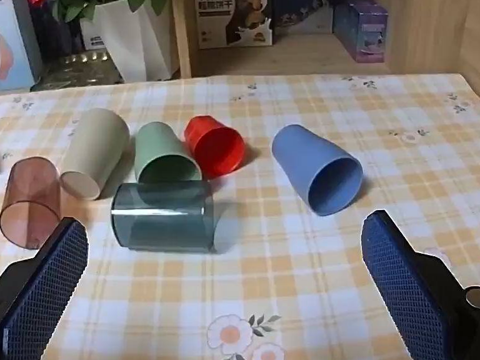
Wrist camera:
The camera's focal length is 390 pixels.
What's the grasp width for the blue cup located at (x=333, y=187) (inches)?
2.5 inches or so.
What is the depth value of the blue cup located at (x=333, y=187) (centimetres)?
The blue cup located at (x=333, y=187) sits about 42.9 centimetres away.
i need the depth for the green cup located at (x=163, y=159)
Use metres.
I'd estimate 0.438 metres.
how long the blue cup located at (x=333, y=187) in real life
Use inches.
That's around 4.7 inches.
